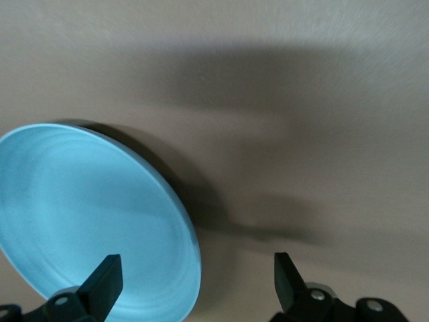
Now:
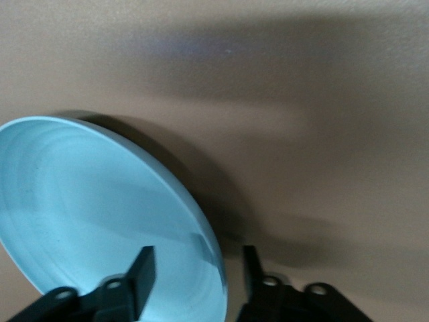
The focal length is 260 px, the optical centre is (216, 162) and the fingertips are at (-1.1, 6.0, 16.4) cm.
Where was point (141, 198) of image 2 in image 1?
[129, 193]
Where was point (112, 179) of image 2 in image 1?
[105, 177]
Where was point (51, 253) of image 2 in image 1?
[40, 249]
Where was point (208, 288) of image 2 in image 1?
[185, 271]
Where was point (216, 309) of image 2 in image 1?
[191, 288]
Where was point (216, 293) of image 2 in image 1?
[192, 273]
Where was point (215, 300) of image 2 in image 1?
[191, 280]
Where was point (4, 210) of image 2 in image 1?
out of view
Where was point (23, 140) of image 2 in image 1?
[25, 145]
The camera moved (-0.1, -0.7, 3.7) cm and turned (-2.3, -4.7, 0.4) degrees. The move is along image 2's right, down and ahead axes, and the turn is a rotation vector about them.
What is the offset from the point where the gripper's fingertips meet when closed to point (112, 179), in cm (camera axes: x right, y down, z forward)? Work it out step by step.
Same point in image 1: (105, 177)
Lens distortion: small, but the point shifts too little to triangulate reliably
Depth by eye ~ 17.7 cm
Right of the camera = (x - centre x) * depth / focal length = (112 - 216) * 17.7 / 260 = -7.1 cm
Down from the camera = (y - centre y) * depth / focal length = (179 - 162) * 17.7 / 260 = 1.2 cm
From the fingertips = (right, down, depth) - fingertips = (-7.1, 1.2, 17.7) - (-1.1, 6.0, 16.4) = (-6.0, -4.8, 1.3) cm
Between the fingers? no
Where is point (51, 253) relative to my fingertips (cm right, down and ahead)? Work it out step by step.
Same point in image 1: (40, 249)
Lens distortion: small
With the camera's turn undone = (40, 249) rotated by (2.3, 4.7, -0.4) degrees = (72, 235)
Parallax in x = 72 - 51 = 21 px
Pixels from centre = 72 - 216 = -144 px
Depth = (focal length * move right - pixels from centre * move ahead) / parallax = (260 * (-0.1) - (-144) * 3.7) / 21 = (-26 - (-532.8)) / 21 = 506.8 / 21 = 24.1 cm
Right of the camera ~ -15.5 cm
Down from the camera ~ 8.6 cm
From the fingertips = (right, down, depth) - fingertips = (-15.5, 8.6, 24.1) - (-1.1, 6.0, 16.4) = (-14.4, 2.6, 7.7) cm
Between the fingers? no
